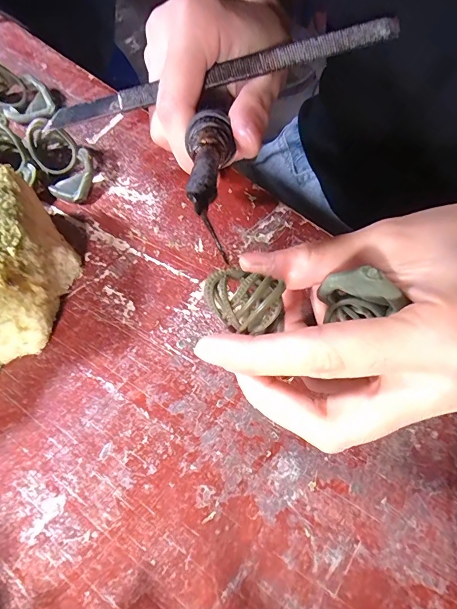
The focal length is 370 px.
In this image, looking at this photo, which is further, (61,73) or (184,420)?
(61,73)

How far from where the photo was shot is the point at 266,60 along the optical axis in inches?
6.57

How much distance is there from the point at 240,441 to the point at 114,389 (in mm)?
60

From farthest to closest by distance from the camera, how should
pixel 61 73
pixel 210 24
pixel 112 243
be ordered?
1. pixel 61 73
2. pixel 112 243
3. pixel 210 24

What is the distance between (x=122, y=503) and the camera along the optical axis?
0.147m

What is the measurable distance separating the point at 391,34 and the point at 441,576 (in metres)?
0.220

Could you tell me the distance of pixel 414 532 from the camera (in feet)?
0.461

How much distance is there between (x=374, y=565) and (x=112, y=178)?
221 millimetres

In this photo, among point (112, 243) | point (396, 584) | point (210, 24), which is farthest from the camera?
point (112, 243)

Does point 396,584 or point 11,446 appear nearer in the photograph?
point 396,584

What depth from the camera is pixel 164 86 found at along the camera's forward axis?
16.0 cm

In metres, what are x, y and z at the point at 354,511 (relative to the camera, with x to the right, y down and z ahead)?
(0.049, 0.081, 0.144)

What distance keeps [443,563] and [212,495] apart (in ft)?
0.291

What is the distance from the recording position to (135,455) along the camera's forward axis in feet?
0.503

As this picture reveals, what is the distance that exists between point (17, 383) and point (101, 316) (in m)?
0.047

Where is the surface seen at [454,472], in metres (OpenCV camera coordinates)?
(0.091, 0.067, 0.148)

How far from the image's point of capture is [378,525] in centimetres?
14.2

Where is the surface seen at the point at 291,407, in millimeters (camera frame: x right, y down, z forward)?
(22, 36, 131)

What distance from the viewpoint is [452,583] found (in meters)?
0.134

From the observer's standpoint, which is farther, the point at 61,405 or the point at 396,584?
the point at 61,405

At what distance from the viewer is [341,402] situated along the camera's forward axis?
12.6cm

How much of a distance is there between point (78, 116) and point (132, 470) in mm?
162

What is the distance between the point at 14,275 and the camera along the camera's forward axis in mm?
150
